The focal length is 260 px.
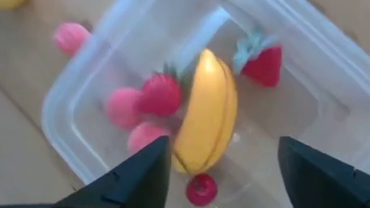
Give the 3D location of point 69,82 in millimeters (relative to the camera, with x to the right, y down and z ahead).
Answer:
(-113, -21, 268)

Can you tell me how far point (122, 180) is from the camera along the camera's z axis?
0.227 feet

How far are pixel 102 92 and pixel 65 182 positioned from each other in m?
0.103

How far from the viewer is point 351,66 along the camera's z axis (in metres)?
0.180

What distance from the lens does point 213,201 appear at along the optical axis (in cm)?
22.6

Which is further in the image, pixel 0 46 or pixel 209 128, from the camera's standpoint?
pixel 0 46

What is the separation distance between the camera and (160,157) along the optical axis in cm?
8.6

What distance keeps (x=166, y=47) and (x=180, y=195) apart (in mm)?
131

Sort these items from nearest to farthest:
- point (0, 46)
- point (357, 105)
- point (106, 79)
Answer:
point (357, 105), point (106, 79), point (0, 46)

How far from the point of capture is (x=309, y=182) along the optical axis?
8.0cm

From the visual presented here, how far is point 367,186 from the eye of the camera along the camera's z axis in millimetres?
62

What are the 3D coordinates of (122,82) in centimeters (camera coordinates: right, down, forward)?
(-5.6, -2.0, 24.6)

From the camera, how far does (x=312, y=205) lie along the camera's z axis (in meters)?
0.078

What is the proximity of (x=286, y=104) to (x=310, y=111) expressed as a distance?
20 mm

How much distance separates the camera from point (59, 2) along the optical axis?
266mm

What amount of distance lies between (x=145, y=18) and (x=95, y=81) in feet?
0.251

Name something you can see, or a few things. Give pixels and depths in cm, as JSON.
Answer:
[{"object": "yellow banana", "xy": [207, 111], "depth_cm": 18.9}]

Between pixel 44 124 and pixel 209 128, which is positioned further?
pixel 44 124
